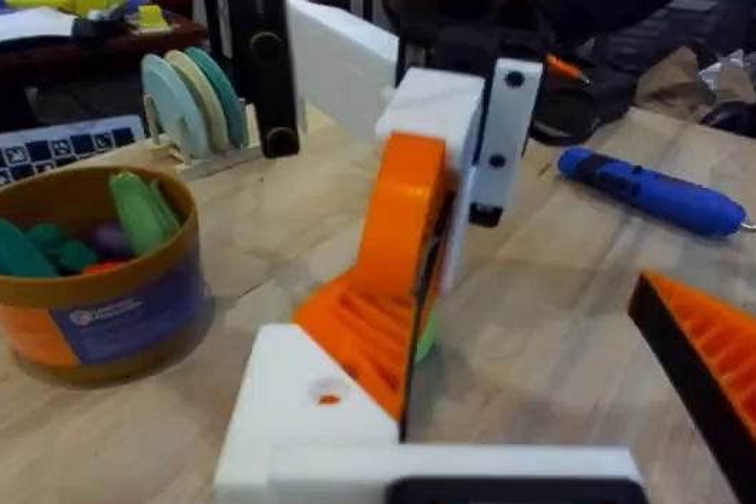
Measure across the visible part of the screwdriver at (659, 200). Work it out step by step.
Real size ≈ 4.4 cm
Edge pixels: (654, 215), (670, 176)
Size in the image = √((670 - 654)² + (215 - 176)²) = 42 px
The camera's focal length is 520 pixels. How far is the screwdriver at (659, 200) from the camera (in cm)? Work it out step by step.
Depth = focal length · real size / size in the image = 520 · 4.4 / 42 = 54.5 cm
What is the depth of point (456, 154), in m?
0.157
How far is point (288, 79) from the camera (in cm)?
30.7
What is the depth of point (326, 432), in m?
0.098
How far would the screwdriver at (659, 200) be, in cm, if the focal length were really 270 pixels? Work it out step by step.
Depth = focal length · real size / size in the image = 270 · 4.4 / 42 = 28.3 cm
